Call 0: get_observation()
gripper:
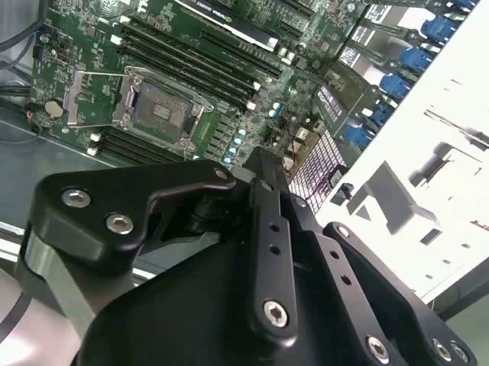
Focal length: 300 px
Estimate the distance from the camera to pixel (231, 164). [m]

0.381m.

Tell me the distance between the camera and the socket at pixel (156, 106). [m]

0.341m.

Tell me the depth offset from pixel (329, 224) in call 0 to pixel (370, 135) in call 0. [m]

0.096m.

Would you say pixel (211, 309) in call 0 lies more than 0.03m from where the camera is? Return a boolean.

True

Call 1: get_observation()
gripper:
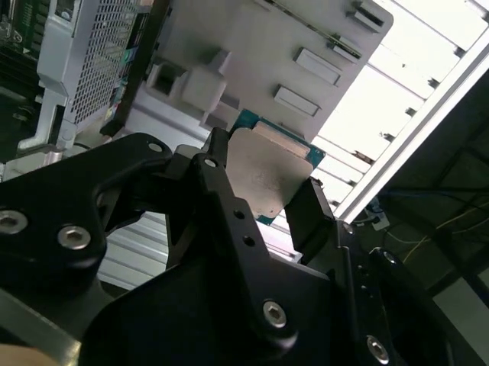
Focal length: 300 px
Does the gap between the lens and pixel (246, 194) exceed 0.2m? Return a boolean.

False

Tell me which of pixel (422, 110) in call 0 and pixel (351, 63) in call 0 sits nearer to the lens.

Pixel (422, 110) in call 0.

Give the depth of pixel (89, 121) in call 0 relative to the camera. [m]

0.356m.

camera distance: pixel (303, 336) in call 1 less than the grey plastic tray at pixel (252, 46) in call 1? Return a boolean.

True

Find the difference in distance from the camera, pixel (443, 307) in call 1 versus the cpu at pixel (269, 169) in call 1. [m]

1.486m.

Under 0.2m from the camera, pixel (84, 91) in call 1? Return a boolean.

False

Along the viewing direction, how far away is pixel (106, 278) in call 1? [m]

0.539m.

